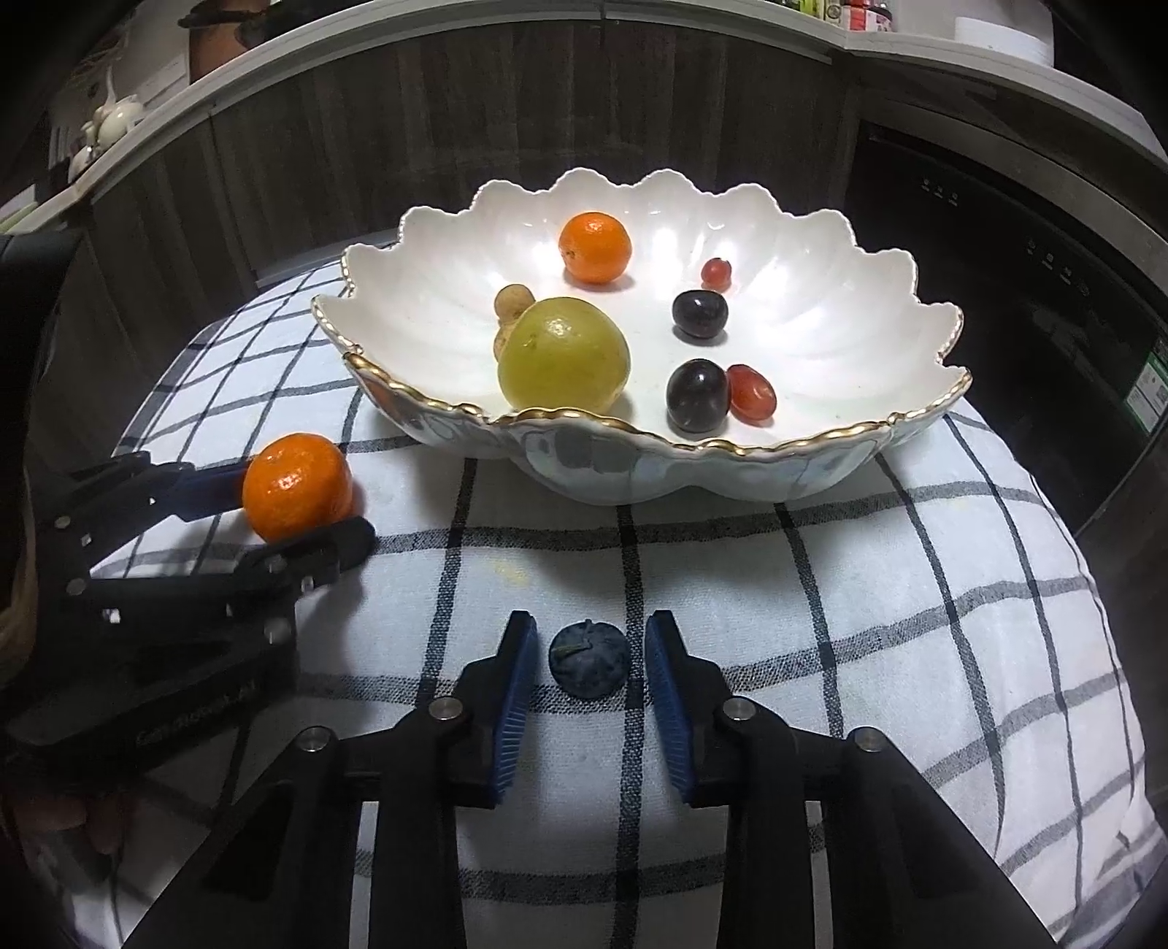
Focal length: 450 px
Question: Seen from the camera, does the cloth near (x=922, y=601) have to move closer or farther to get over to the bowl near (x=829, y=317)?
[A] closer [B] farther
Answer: B

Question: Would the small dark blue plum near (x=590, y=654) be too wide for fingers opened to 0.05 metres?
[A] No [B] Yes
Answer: A

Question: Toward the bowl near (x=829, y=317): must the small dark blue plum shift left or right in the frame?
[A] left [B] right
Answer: B

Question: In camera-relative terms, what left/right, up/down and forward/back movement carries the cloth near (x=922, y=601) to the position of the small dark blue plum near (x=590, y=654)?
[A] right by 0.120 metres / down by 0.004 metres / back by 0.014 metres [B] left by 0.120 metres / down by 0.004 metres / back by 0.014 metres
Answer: B

